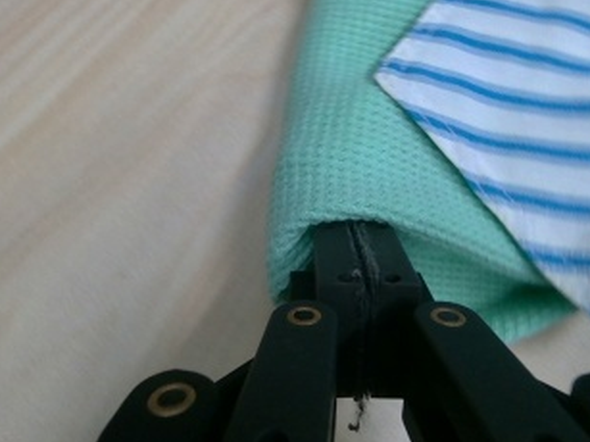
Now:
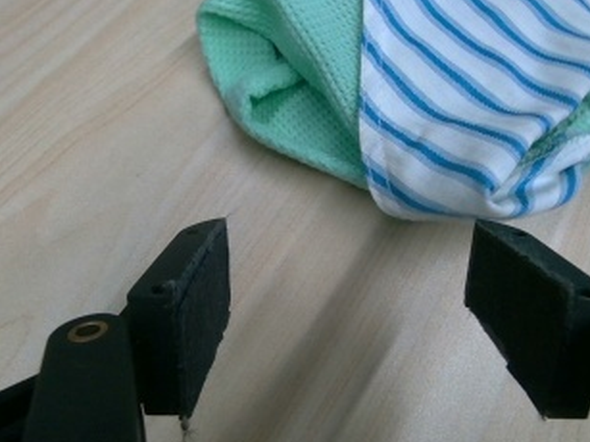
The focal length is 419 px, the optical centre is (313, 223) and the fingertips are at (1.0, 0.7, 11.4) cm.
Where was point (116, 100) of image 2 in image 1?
[90, 178]
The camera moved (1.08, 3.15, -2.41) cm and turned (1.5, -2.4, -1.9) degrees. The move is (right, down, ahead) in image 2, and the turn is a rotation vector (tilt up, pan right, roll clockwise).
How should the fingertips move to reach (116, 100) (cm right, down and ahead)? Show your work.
In image 1: (90, 178)
Lens distortion: small
Without the rotation = (90, 178) rotated by (-1.5, 2.4, 1.9) degrees = (114, 183)
Parallax in y = 183 - 100 = 83 px
Pixels from centre = 183 - 223 = -40 px
Depth = (focal length * move down - pixels from centre * move ahead) / parallax = (419 * 3.15 - (-40) * (-2.41)) / 83 = (1319.85 - 96.4) / 83 = 1223.45 / 83 = 14.7 cm
Right of the camera = (x - centre x) * depth / focal length = (116 - 313) * 14.7 / 419 = -6.9 cm
Down from the camera = (y - centre y) * depth / focal length = (100 - 223) * 14.7 / 419 = -4.3 cm
Offset = (right, down, depth) - fingertips = (-6.9, -4.3, 14.7) - (1.0, 0.7, 11.4) = (-7.9, -5.0, 3.3) cm
If I closed now, would that point be between the fingertips? no
